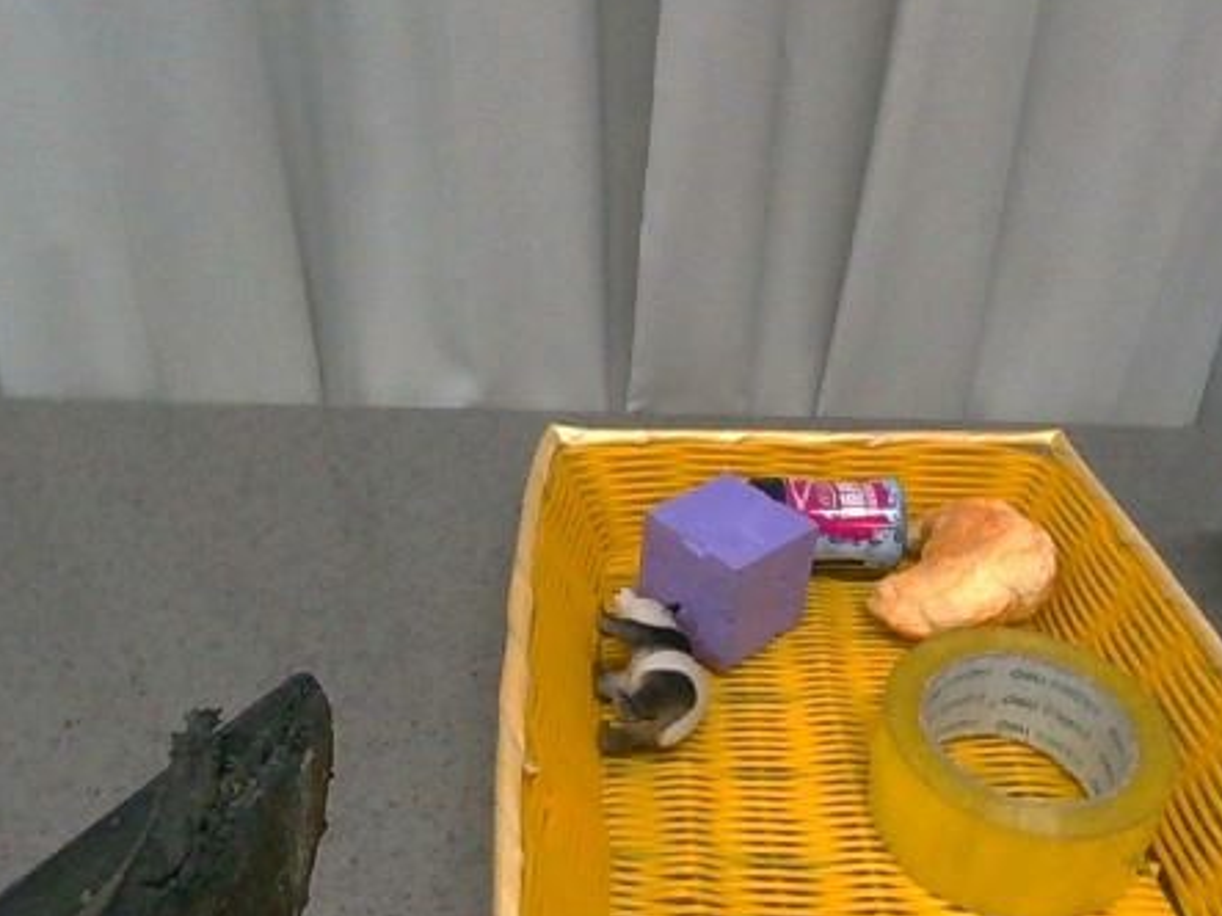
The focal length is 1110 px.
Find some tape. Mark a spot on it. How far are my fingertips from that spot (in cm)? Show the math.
Where the fingertips would meet: pixel (785, 715), depth ≈ 10.2 cm
Tape: pixel (1022, 859), depth ≈ 38.3 cm
Ahead = object depth - fingertip depth = 38.3 - 10.2 = 28.1 cm
Right of the fingertips ≈ 11.1 cm
Down from the fingertips ≈ 10.1 cm
Total distance = √(ahead² + right² + down²) = √(28.1² + 11.1² + 10.1²) = 31.9 cm
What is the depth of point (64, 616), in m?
0.525
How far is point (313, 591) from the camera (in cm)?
55.1
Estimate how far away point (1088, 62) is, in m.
0.623
